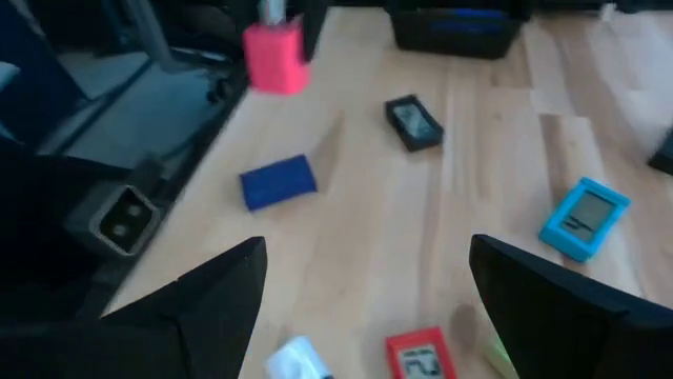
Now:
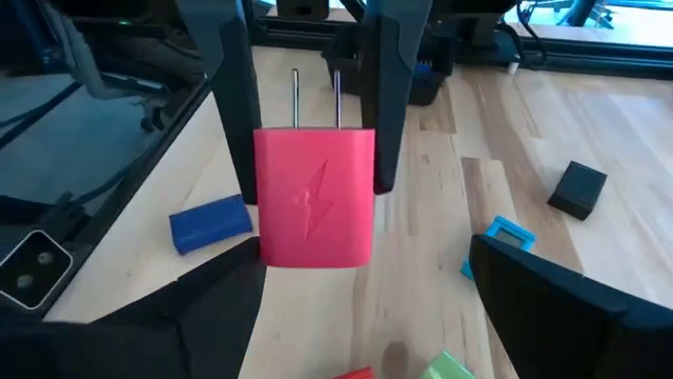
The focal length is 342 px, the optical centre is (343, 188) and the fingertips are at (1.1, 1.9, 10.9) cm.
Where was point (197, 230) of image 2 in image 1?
[264, 189]
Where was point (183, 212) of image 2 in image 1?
[251, 171]
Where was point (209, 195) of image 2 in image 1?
[275, 155]
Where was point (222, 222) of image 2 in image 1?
[287, 182]
